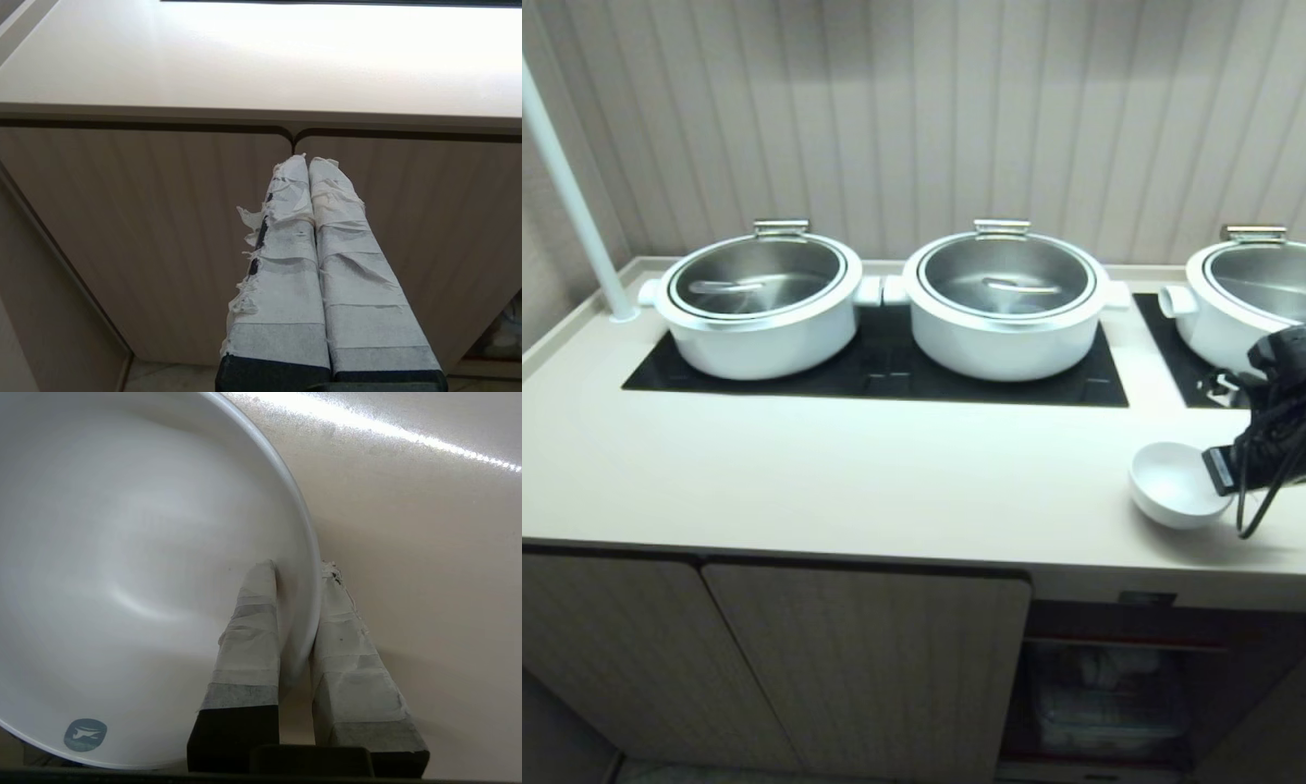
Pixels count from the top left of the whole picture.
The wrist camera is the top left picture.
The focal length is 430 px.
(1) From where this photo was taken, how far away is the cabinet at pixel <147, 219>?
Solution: 69.7 centimeters
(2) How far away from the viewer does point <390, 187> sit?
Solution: 59.2 centimeters
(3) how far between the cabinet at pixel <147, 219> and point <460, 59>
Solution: 51.6 centimeters
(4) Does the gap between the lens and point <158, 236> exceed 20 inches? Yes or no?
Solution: yes
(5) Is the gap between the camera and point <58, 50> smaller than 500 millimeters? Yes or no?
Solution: no
